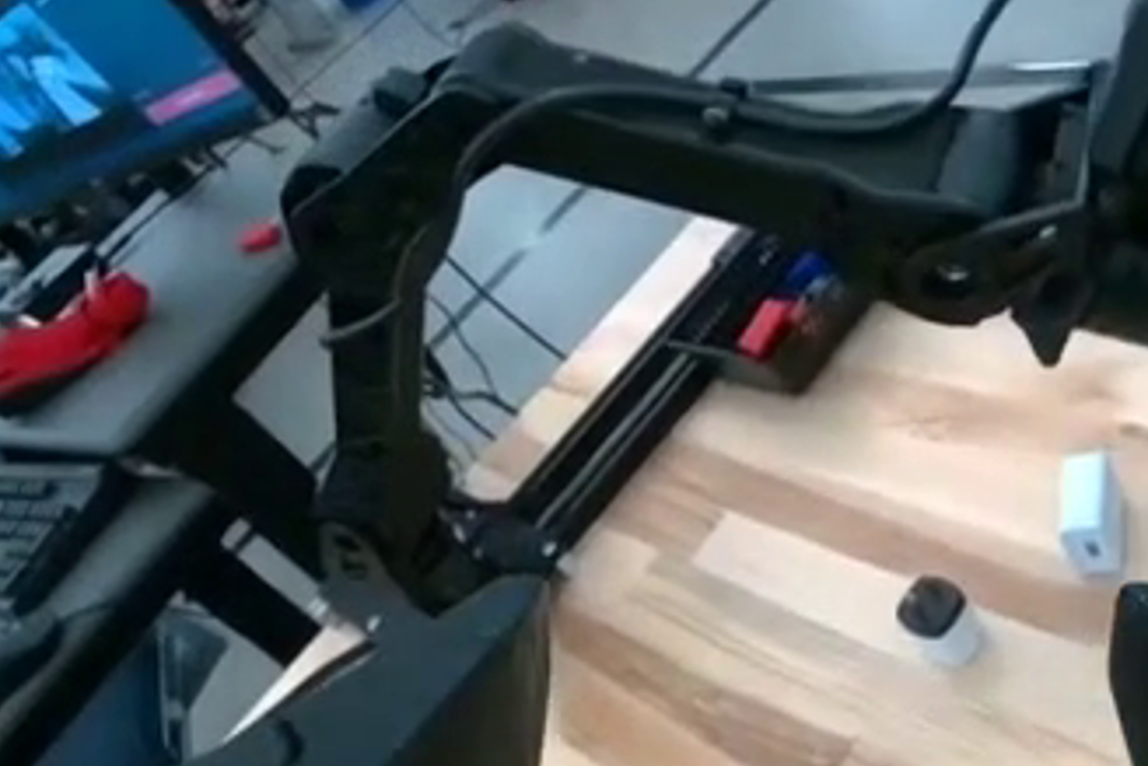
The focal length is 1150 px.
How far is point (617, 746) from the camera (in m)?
0.652
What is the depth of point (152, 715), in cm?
160.0
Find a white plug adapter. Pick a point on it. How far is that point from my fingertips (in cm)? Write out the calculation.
Where the fingertips would meet: pixel (840, 627), depth ≈ 10.9 cm
White plug adapter: pixel (1090, 477), depth ≈ 56.7 cm
Ahead = object depth - fingertip depth = 56.7 - 10.9 = 45.8 cm
Right of the fingertips ≈ 16.9 cm
Down from the fingertips ≈ 0.4 cm
Total distance = sqrt(ahead^2 + right^2 + down^2) = sqrt(45.8^2 + 16.9^2 + 0.4^2) = 48.8 cm
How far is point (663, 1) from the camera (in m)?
4.344
